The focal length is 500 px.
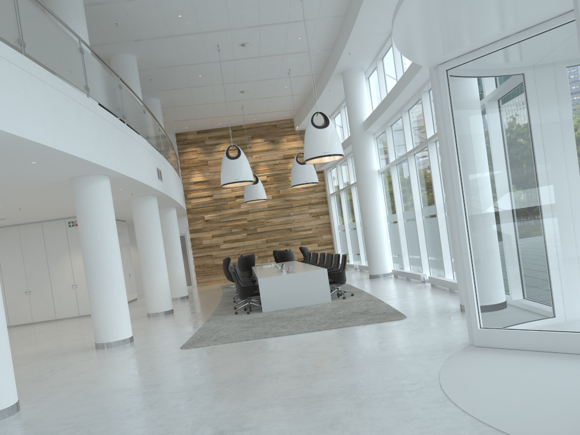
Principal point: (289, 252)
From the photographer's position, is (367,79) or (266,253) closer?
(367,79)

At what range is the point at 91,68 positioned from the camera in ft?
28.1

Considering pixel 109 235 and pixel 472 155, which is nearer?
pixel 472 155

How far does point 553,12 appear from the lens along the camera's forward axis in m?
4.43

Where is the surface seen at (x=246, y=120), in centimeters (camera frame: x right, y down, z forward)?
(-184, -554, 2108)

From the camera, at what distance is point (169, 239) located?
1655 cm

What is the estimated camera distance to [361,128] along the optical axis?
1461 cm

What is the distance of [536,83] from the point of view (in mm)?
4789

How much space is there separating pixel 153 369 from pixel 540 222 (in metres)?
5.01

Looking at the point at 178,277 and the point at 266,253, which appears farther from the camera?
the point at 266,253

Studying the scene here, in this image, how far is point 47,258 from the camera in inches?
606

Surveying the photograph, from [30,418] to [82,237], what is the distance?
4.41m

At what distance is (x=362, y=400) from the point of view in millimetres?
4338

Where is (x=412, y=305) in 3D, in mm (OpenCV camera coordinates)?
(2195, 948, 9033)

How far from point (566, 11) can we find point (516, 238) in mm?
2106

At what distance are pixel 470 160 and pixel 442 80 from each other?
0.93 metres

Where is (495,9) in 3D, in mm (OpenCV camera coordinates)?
(1724, -2029, 4205)

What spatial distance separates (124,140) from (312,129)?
3.83 meters

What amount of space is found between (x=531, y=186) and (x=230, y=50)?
10475mm

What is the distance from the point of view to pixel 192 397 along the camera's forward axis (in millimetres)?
5130

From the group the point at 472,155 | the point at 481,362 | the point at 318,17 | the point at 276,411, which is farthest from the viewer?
the point at 318,17

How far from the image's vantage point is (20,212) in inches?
502

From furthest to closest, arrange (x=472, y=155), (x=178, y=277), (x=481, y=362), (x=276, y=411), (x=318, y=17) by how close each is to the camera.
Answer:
(x=178, y=277)
(x=318, y=17)
(x=472, y=155)
(x=481, y=362)
(x=276, y=411)
